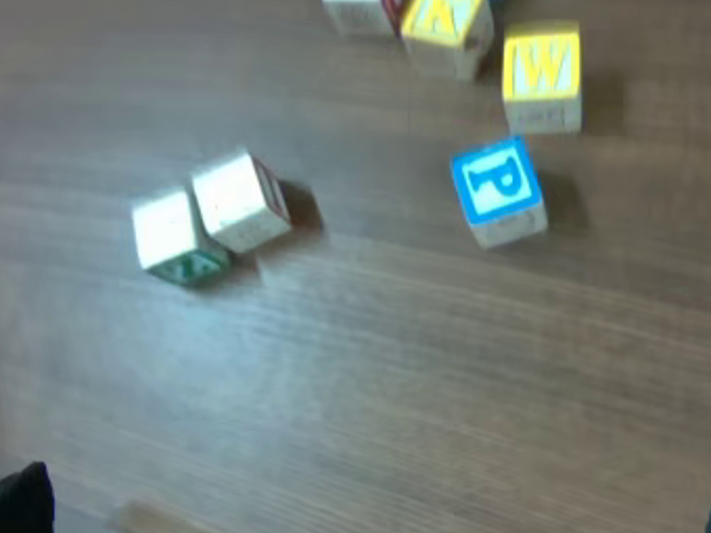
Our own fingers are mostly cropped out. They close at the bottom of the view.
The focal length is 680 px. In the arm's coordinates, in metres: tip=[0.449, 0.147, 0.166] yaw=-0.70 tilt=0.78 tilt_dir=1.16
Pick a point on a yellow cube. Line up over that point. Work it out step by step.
Yellow cube: at (542, 49)
Going straight down, the gripper lands at: (508, 489)
Gap right in the picture ≈ 0.025 m
Gap up in the picture ≈ 0.169 m
Picture right, in the arm's axes = (cos(yaw), sin(yaw)) = (cos(-0.70), sin(-0.70)) = (0.765, -0.644)
Picture up, in the arm's axes = (-sin(yaw), cos(yaw)) = (0.644, 0.765)
Move = gap right · picture right + gap up · picture up = 0.025 · (0.765, -0.644) + 0.169 · (0.644, 0.765) = (0.128, 0.113) m
Target = tip + move = (0.449, 0.147) + (0.128, 0.113) = (0.577, 0.260) m
Distance to move = √(0.128² + 0.113²) = 0.171 m
Lined up before the move (within 0.02 m)? 0.171 ≥ 0.02, so no
